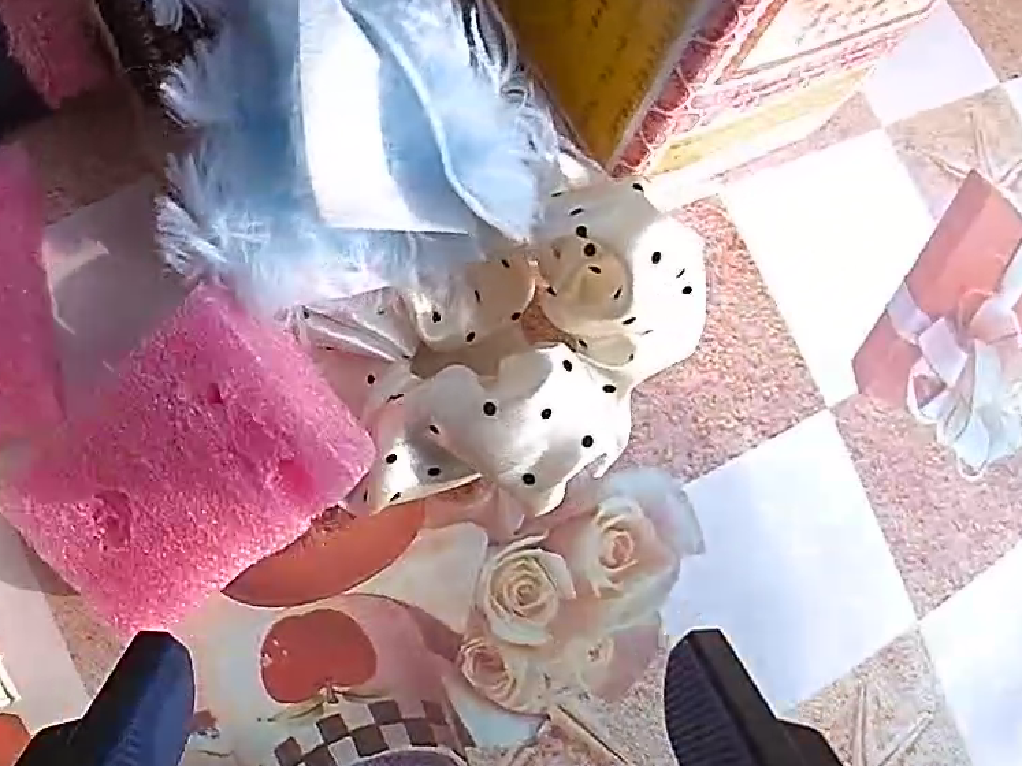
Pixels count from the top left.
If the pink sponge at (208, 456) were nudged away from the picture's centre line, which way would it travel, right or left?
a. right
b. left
b. left
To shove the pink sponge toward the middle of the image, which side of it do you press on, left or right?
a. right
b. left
b. left
